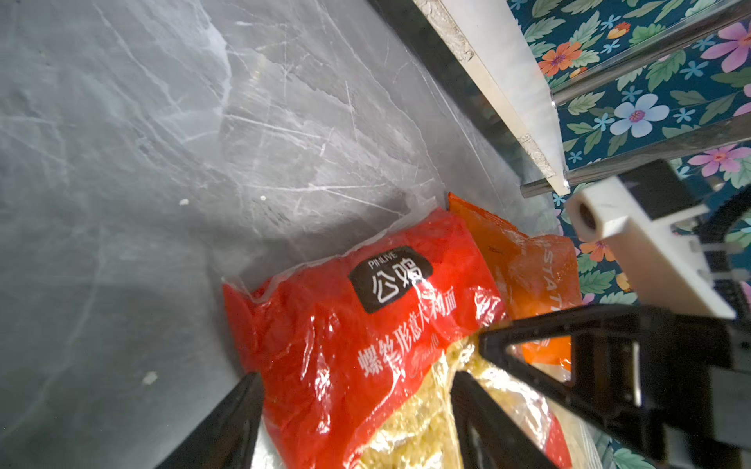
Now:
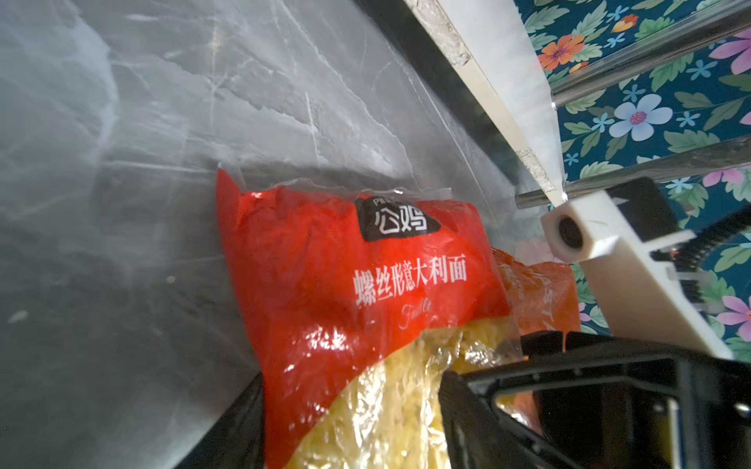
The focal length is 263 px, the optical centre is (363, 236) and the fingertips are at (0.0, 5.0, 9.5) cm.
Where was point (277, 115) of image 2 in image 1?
[326, 95]
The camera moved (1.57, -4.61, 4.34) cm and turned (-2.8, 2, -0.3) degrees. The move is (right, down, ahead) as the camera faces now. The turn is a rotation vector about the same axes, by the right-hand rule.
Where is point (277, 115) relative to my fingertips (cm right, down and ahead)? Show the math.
Same point in image 1: (326, 95)
Lens distortion: small
Corrected for the turn = (326, 95) rotated by (2.8, -2, 0.3) degrees = (316, 77)
Parallax in x = 316 - 277 = 39 px
Pixels from centre = 316 - 363 = -47 px
Depth = (focal length * move right - pixels from centre * move ahead) / parallax = (263 * 1.57 - (-47) * 4.34) / 39 = (412.91 - (-203.98)) / 39 = 616.89 / 39 = 15.8 cm
Right of the camera: about -5.2 cm
Down from the camera: about -6.8 cm
From the fingertips = (right, down, depth) - fingertips = (-5.2, -6.8, 15.8) - (0.0, 5.0, 9.5) = (-5.2, -11.8, 6.3) cm
Between the fingers? no
